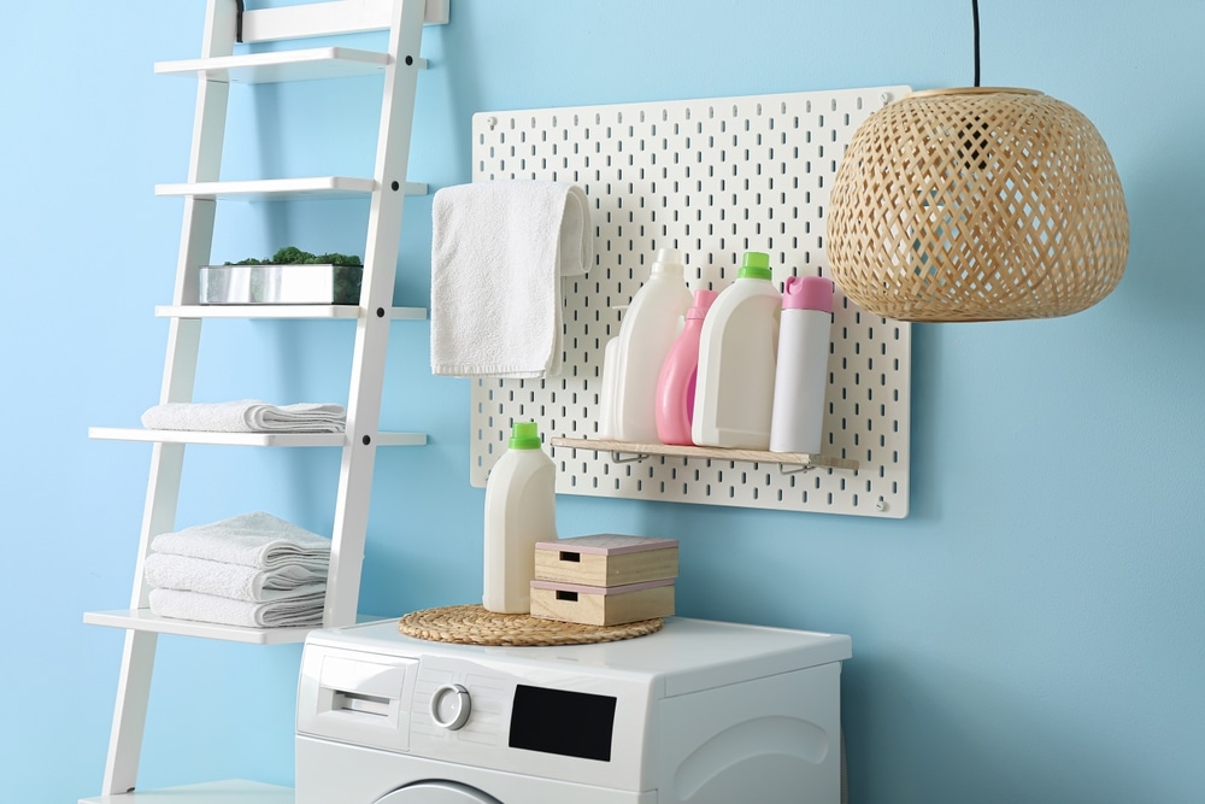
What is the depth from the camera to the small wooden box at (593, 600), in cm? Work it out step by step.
Opposite edges: (530, 603), (675, 603)
Actual size across the line of sight ≈ 20.0 cm
Apparent size = 675 − 530 = 145 px
Focal length ≈ 1470 px
Distance from the camera = focal length × actual size ÷ apparent size = 1470 × 20.0 ÷ 145 = 202.8 cm
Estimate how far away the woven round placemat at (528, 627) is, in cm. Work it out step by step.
Opposite edges: (397, 625), (664, 625)
Actual size across the line of sight ≈ 35.8 cm
Apparent size = 664 − 397 = 267 px
Distance from the camera = focal length × actual size ÷ apparent size = 1470 × 35.8 ÷ 267 = 197.1 cm
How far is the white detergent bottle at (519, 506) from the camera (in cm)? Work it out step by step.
Opposite edges: (521, 421), (519, 614)
Actual size across the line of sight ≈ 27.6 cm
Apparent size = √((521 − 519)² + (614 − 421)²) = 193 px
Distance from the camera = focal length × actual size ÷ apparent size = 1470 × 27.6 ÷ 193 = 210.2 cm
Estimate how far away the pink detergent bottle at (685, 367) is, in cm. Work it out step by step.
Opposite edges: (699, 289), (674, 445)
Actual size across the line of sight ≈ 22.7 cm
Apparent size = √((699 − 674)² + (445 − 289)²) = 158 px
Distance from the camera = focal length × actual size ÷ apparent size = 1470 × 22.7 ÷ 158 = 211.2 cm
